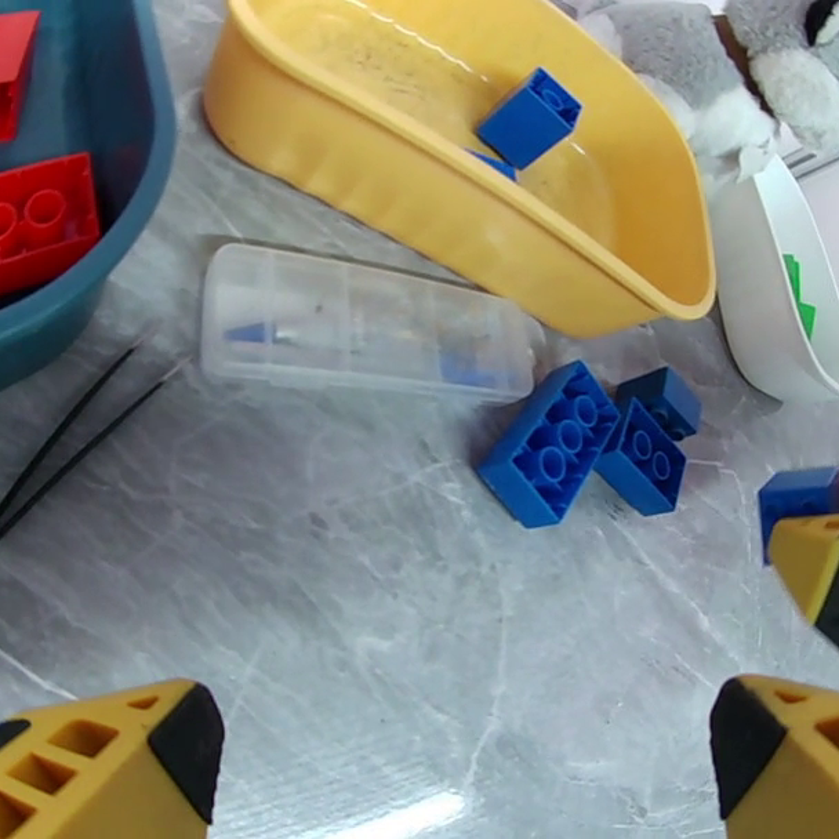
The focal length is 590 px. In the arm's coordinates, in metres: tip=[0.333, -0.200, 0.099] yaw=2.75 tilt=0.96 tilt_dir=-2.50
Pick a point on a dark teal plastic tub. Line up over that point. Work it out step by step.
Dark teal plastic tub: at (100, 94)
Where the gripper would land: (295, 665)
Gap right in the image ≈ -0.101 m
Gap up in the image ≈ 0.157 m
Image right, in the arm's axes = (cos(yaw), sin(yaw)) = (cos(2.75), sin(2.75)) = (-0.924, 0.382)
Image up, in the arm's axes = (-sin(yaw), cos(yaw)) = (-0.382, -0.924)
Move = gap right × image right + gap up × image up = -0.101 × (-0.924, 0.382) + 0.157 × (-0.382, -0.924) = (0.033, -0.184) m
Target = tip + move = (0.333, -0.200) + (0.033, -0.184) = (0.366, -0.384) m
Distance to move = √(0.033² + (-0.184)²) = 0.187 m
Lined up before the move (within 0.02 m)? 0.187 ≥ 0.02, so no
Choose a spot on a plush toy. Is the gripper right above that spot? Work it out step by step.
Plush toy: at (752, 68)
Where the gripper would land: (295, 665)
Gap right in the image ≈ 0.174 m
Gap up in the image ≈ 0.295 m
Image right, in the arm's axes = (cos(yaw), sin(yaw)) = (cos(2.75), sin(2.75)) = (-0.924, 0.382)
Image up, in the arm's axes = (-sin(yaw), cos(yaw)) = (-0.382, -0.924)
Move = gap right × image right + gap up × image up = 0.174 × (-0.924, 0.382) + 0.295 × (-0.382, -0.924) = (-0.273, -0.206) m
Target = tip + move = (0.333, -0.200) + (-0.273, -0.206) = (0.060, -0.406) m
Distance to move = √((-0.273)² + (-0.206)²) = 0.342 m
Lined up (within 0.02 m)? 0.342 ≥ 0.02, so no
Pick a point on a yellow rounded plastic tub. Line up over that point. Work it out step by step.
Yellow rounded plastic tub: at (356, 100)
Where the gripper would land: (295, 665)
Gap right in the image ≈ -0.023 m (measured parallel to the ground, though from here the point appears right of the landing spot)
Gap up in the image ≈ 0.151 m
Image right, in the arm's axes = (cos(yaw), sin(yaw)) = (cos(2.75), sin(2.75)) = (-0.924, 0.382)
Image up, in the arm's axes = (-sin(yaw), cos(yaw)) = (-0.382, -0.924)
Move = gap right × image right + gap up × image up = -0.023 × (-0.924, 0.382) + 0.151 × (-0.382, -0.924) = (-0.036, -0.148) m
Target = tip + move = (0.333, -0.200) + (-0.036, -0.148) = (0.297, -0.348) m
Distance to move = √((-0.036)² + (-0.148)²) = 0.152 m
Lined up before the move (within 0.02 m)? 0.152 ≥ 0.02, so no
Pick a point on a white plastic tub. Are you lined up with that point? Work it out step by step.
White plastic tub: at (763, 222)
Where the gripper would land: (295, 665)
Gap right in the image ≈ 0.270 m
Gap up in the image ≈ 0.260 m
Image right, in the arm's axes = (cos(yaw), sin(yaw)) = (cos(2.75), sin(2.75)) = (-0.924, 0.382)
Image up, in the arm's axes = (-sin(yaw), cos(yaw)) = (-0.382, -0.924)
Move = gap right × image right + gap up × image up = 0.270 × (-0.924, 0.382) + 0.260 × (-0.382, -0.924) = (-0.349, -0.137) m
Target = tip + move = (0.333, -0.200) + (-0.349, -0.137) = (-0.016, -0.337) m
Distance to move = √((-0.349)² + (-0.137)²) = 0.375 m
Lined up (within 0.02 m)? 0.375 ≥ 0.02, so no
